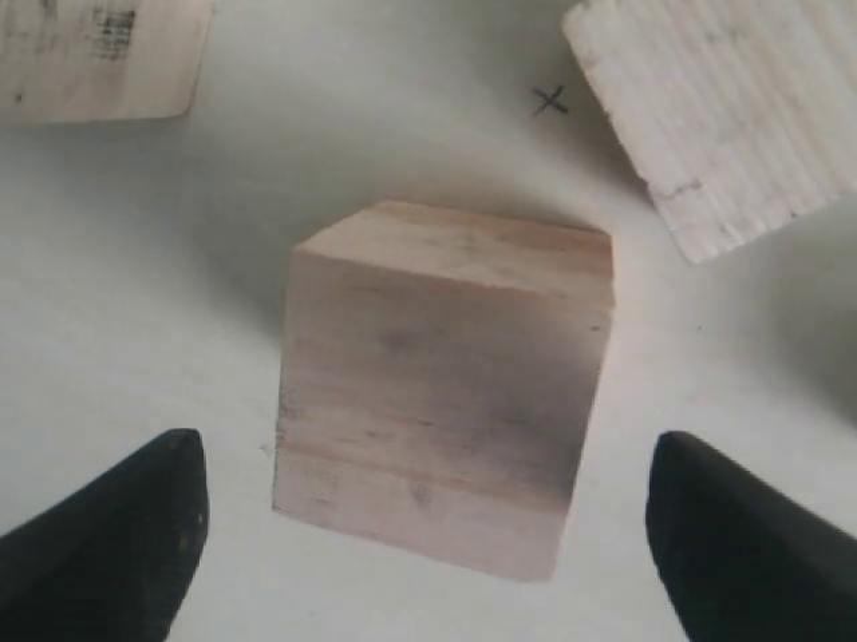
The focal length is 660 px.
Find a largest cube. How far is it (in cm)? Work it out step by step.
Pixel: (447, 331)
Edge pixels: (284, 364), (590, 411)
Size in pixels = √((590 - 284)² + (411 - 364)²) = 310 px
Actual size ≈ 5.8 cm
Distance from the camera = focal length × actual size / size in pixels = 660 × 5.8 / 310 = 12.3 cm
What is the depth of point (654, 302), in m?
0.17
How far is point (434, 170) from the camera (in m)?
0.17
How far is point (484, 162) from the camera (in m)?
0.17
